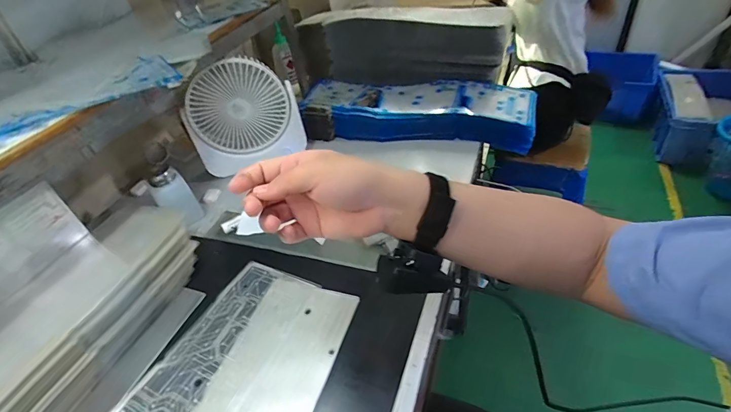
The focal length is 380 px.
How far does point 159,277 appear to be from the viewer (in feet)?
1.583

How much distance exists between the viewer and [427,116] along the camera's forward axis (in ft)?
2.306

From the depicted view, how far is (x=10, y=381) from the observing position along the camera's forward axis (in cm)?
44.3

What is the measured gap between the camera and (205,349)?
0.443 m

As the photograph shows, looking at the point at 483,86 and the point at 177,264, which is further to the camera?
the point at 483,86

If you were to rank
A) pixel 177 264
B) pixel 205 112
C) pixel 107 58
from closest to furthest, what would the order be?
pixel 177 264 < pixel 205 112 < pixel 107 58

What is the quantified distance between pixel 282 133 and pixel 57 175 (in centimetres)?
38.4

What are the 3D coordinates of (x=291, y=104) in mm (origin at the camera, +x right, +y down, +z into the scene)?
(-132, -182, 672)

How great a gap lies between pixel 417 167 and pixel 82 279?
562 millimetres

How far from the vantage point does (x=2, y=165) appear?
0.336 m

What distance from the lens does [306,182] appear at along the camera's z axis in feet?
1.020

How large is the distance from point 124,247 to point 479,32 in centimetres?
68.5

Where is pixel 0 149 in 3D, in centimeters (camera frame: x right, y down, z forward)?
(-33.9, -5.2, 34.9)

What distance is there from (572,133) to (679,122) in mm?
1267

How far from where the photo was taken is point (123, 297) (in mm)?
435

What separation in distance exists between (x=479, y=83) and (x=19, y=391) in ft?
2.608

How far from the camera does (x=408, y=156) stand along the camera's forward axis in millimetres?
721

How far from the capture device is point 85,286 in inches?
20.14

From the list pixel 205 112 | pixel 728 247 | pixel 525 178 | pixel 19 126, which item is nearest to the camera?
pixel 728 247

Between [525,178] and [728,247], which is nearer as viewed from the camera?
[728,247]

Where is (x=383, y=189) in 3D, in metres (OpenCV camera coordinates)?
(0.015, -0.014, 0.319)

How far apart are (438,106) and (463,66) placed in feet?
0.350

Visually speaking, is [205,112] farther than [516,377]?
Yes
